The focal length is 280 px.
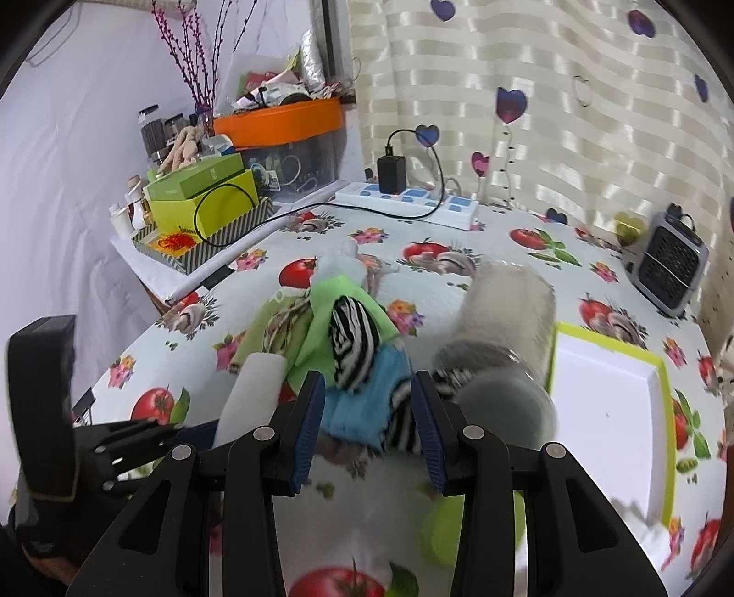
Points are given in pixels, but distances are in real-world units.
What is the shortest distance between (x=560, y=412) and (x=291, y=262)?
36.3cm

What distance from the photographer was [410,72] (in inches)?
14.64

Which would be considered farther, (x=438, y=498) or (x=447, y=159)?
(x=447, y=159)

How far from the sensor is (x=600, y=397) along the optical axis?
0.183 meters

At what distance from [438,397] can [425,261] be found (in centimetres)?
27.8

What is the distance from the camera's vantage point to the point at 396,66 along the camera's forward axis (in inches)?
14.67

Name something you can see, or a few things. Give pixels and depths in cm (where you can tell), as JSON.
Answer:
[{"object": "grey fluffy roll", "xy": [505, 322], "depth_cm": 18.4}, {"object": "orange tub", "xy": [280, 122], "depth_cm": 41.8}, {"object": "green-rimmed white tray", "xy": [610, 400]}, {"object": "striped roll", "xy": [351, 340], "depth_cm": 20.2}, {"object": "small heater", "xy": [670, 262]}, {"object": "blue cloth", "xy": [363, 404], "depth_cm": 19.6}]

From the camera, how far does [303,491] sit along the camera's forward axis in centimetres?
16.8

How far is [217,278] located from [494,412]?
38.5 centimetres

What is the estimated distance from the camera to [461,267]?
1.118 ft

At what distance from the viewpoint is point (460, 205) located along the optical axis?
0.424 meters

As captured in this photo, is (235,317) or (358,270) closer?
(358,270)

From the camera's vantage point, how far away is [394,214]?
46.0 centimetres

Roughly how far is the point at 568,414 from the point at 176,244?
0.646m

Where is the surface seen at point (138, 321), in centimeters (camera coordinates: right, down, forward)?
(-91.9, 5.2, 87.0)

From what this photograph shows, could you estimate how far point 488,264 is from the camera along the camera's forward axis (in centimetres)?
24.8

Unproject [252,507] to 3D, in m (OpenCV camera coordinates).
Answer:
(-0.026, 0.046, 0.049)

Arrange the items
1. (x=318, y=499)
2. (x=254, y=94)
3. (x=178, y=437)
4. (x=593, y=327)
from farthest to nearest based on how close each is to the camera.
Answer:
1. (x=254, y=94)
2. (x=593, y=327)
3. (x=318, y=499)
4. (x=178, y=437)
